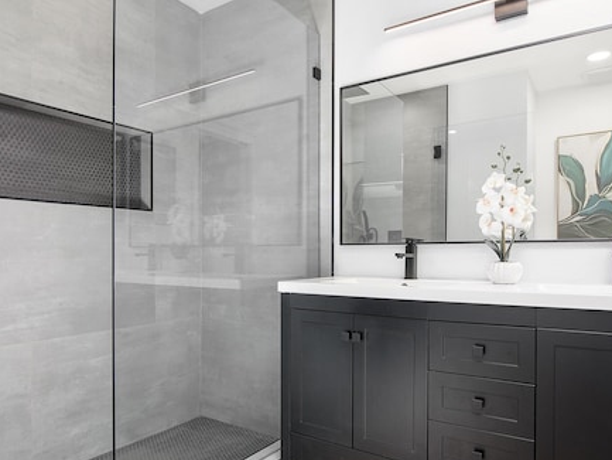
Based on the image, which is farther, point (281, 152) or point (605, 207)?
point (281, 152)

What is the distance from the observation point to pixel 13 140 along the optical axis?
196 centimetres

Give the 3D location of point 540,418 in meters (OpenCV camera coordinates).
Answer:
(0.76, 0.61, 1.41)

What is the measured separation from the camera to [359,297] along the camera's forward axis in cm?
178

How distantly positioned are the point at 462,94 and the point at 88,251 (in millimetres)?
1944

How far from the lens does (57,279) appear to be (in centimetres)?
210

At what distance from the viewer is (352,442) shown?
1.77 metres

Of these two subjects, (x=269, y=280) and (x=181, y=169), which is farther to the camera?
(x=269, y=280)

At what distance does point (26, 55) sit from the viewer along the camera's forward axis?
6.62 ft

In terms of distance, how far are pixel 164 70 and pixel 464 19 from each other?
55.0 inches

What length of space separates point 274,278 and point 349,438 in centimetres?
79

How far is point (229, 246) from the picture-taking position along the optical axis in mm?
1942

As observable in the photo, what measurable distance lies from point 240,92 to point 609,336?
1.68 meters

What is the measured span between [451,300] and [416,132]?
3.18 feet

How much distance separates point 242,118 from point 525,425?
1.64 meters

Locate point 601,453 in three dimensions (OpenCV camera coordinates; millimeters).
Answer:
(895, 677, 1320)

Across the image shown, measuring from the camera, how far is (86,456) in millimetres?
2107

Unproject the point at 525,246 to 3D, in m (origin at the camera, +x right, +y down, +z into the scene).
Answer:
(0.94, 0.07, 1.91)

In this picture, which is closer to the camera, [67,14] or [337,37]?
[67,14]

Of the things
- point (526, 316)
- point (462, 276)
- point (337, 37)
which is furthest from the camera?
point (337, 37)

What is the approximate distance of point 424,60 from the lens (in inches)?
87.9

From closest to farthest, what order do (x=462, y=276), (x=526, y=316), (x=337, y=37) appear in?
1. (x=526, y=316)
2. (x=462, y=276)
3. (x=337, y=37)

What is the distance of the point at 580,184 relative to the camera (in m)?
1.80
